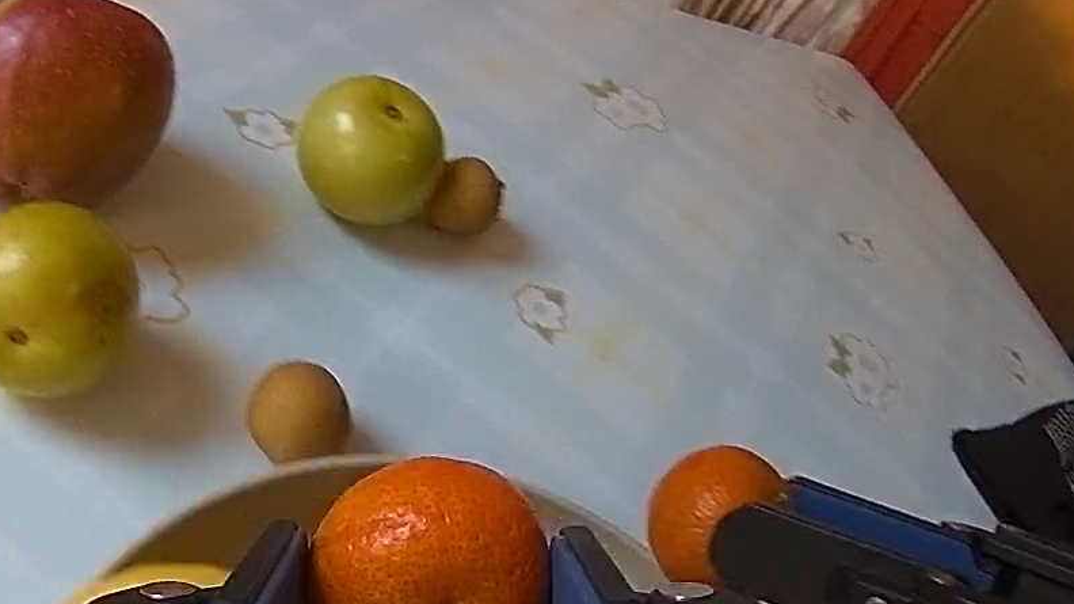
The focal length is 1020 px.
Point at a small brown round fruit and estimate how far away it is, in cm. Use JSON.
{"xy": [296, 411], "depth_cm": 24.8}
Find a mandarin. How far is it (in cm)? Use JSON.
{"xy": [429, 572], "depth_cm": 13.6}
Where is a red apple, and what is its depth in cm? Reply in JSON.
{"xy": [52, 95], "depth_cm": 24.6}
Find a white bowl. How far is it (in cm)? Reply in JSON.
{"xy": [227, 509], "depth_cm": 21.3}
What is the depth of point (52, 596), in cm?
21.1
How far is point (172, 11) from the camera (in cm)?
36.9
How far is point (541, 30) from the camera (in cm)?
48.4
